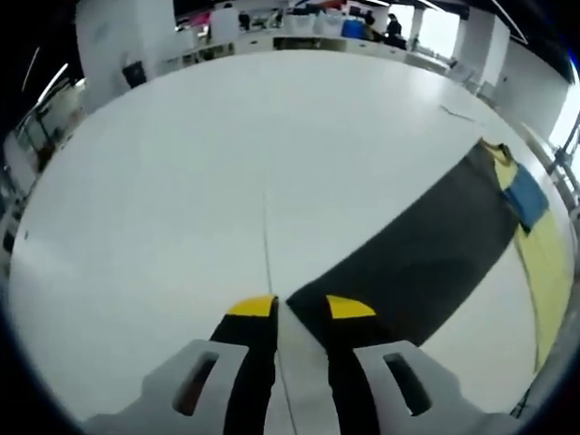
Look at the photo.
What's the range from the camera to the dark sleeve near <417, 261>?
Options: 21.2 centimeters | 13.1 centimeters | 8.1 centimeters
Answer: 13.1 centimeters
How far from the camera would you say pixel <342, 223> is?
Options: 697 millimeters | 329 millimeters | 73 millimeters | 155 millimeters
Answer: 155 millimeters
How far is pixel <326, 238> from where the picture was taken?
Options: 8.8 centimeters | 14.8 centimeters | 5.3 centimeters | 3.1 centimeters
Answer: 14.8 centimeters
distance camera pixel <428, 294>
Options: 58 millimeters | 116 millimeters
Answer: 116 millimeters
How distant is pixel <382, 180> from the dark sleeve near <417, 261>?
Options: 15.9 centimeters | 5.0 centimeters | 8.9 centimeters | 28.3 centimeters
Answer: 8.9 centimeters
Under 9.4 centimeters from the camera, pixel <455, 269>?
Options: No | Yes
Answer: No
